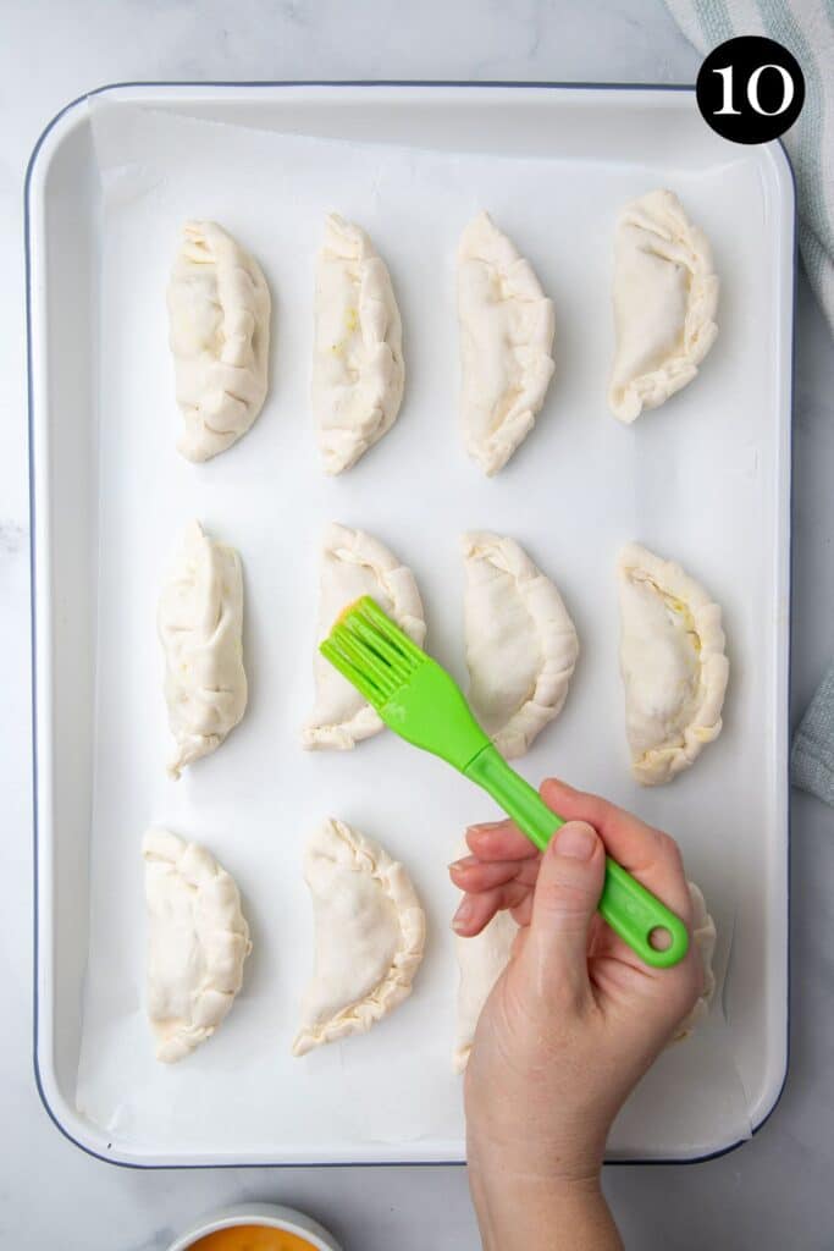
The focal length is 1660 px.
Check whether the width of the white baking tray near column 418, row 512 is under 12 centimeters. Yes or no?
no
How far does the green pastry brush near column 478, row 759 extend at its longest (centimeters)?
18.0 centimeters
In this picture, how far from the camera is the white baking tray near column 418, row 512 (centimeters)?
66.7 centimeters
how long the white baking tray near column 418, row 512 is (centimeters)?
42.9 centimeters
would the uncooked pasty near column 501, row 343 be more than 9 centimeters across
Yes or no?
no
I need the length of the uncooked pasty near column 501, row 343. (in centimeters)
10.1 centimeters
how far apart the uncooked pasty near column 501, row 343 and the white baking tray near column 418, row 512
(in centimeters)
7.5 centimeters
